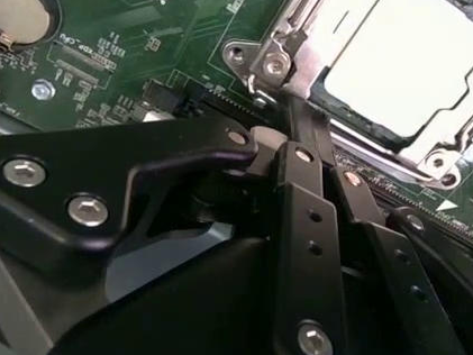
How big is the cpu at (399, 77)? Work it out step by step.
Physical size ≈ 4.4 cm
Endpoints: (370, 119), (450, 5)
Apparent size = sqrt((450 - 370)^2 + (119 - 5)^2) = 139 px
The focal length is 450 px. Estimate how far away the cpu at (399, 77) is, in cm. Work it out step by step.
Distance = focal length * physical size / apparent size = 450 * 4.4 / 139 = 14.2 cm
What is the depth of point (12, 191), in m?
0.067
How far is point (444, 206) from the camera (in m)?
0.181
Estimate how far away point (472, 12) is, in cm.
14.2
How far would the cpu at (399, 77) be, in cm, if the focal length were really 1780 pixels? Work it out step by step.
Distance = focal length * physical size / apparent size = 1780 * 4.4 / 139 = 56.3 cm
